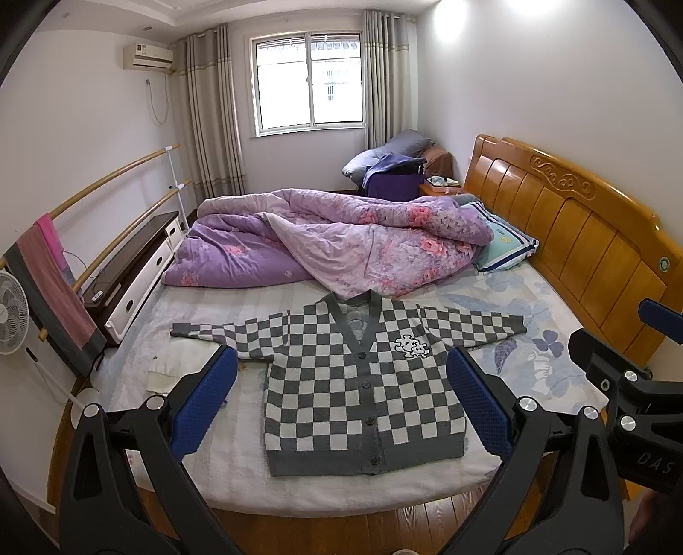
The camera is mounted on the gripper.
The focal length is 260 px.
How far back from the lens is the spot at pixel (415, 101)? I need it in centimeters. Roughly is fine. Roughly 278 cm from the viewpoint.
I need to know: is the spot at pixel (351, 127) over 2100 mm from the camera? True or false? True
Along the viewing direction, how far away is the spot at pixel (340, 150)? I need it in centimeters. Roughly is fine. Approximately 316 cm.
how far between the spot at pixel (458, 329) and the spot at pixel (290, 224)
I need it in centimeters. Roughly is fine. About 87 cm apart.
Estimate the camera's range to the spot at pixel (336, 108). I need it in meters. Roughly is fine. About 2.90 m from the camera.
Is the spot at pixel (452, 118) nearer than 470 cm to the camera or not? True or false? True
